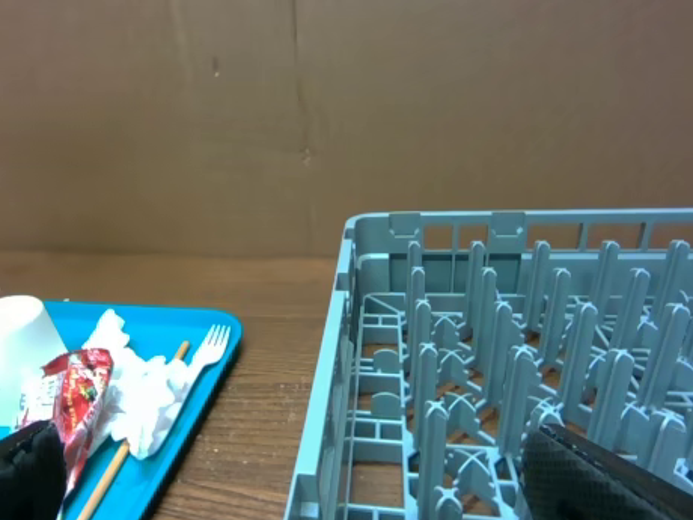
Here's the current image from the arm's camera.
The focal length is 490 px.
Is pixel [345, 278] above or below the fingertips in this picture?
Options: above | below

above

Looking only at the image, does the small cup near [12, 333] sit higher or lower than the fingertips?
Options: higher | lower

higher

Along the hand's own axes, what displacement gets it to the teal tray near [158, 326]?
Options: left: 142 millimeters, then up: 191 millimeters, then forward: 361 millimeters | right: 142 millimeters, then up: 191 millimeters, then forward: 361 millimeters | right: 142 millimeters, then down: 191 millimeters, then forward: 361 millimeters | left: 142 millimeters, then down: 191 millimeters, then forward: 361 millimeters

left: 142 millimeters, then down: 191 millimeters, then forward: 361 millimeters

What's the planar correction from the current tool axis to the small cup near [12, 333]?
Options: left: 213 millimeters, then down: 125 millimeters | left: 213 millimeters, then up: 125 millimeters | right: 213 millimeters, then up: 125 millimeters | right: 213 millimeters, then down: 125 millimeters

left: 213 millimeters, then down: 125 millimeters

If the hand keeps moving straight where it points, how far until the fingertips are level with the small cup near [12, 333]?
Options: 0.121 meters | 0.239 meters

0.239 meters

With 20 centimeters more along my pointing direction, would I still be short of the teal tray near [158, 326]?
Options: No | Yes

Yes

